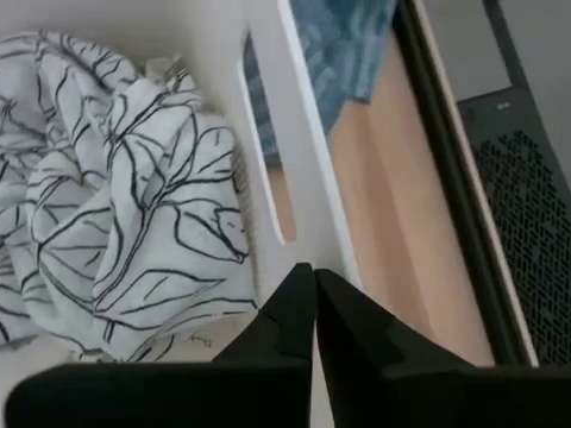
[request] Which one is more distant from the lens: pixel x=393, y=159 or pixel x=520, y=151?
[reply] pixel x=520, y=151
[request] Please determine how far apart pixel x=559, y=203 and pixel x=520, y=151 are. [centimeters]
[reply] 10.3 centimeters
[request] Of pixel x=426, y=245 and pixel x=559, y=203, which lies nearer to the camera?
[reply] pixel x=426, y=245
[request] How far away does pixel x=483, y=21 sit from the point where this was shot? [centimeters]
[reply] 148.1 centimeters
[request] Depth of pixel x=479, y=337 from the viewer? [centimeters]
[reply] 30.4 centimeters
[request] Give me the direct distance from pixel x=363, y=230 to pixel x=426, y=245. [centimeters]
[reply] 5.7 centimeters
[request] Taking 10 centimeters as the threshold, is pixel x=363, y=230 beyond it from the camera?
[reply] yep
